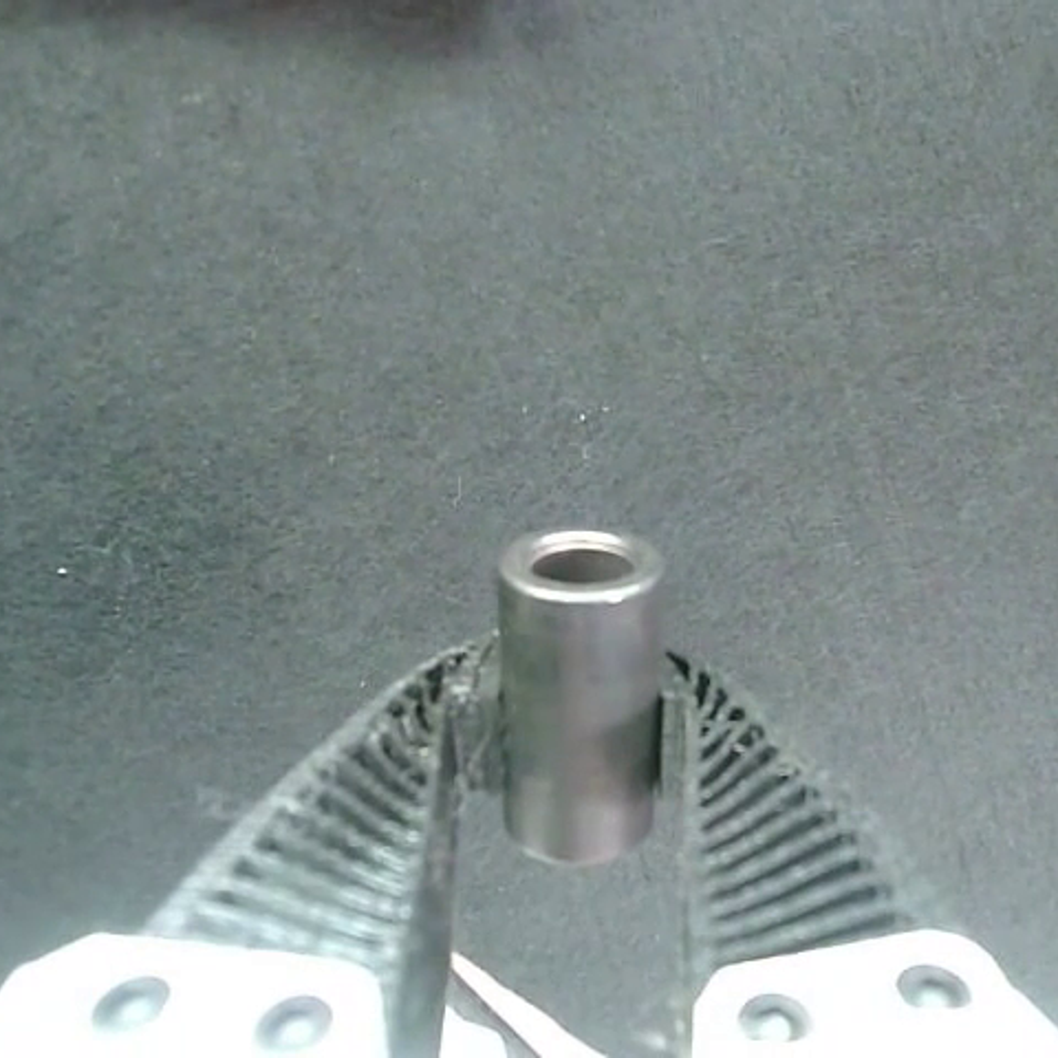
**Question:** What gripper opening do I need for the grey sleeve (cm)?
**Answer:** Approximately 2.0 centimetres

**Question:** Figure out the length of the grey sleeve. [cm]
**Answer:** Approximately 4.1 centimetres

